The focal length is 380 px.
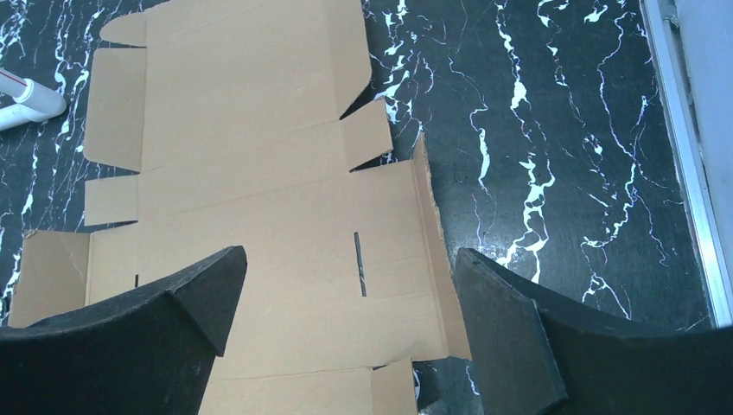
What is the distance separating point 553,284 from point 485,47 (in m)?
0.232

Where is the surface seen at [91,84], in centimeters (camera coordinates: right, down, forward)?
(-37.3, -17.2, 50.1)

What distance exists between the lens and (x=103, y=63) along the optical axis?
1.661 ft

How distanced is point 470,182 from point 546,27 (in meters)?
0.170

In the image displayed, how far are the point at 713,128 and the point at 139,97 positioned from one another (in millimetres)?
597

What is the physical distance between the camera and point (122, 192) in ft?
1.454

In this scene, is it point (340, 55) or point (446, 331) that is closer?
point (446, 331)

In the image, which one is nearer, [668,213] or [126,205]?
[668,213]

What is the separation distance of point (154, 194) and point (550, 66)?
442 mm

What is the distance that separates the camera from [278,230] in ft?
1.245

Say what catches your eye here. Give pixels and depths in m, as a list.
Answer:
- metal rail [687,155]: 0.297 m
- sheet [259,173]: 0.401 m

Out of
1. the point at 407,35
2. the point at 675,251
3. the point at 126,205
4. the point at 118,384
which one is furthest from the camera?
the point at 126,205

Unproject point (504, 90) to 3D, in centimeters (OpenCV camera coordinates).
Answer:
(12.9, -11.4, 35.1)

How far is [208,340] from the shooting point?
4.49 inches

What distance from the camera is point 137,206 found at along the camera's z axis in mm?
435

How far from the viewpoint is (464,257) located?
138 mm

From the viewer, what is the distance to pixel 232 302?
0.137m

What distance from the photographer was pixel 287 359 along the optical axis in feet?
1.137
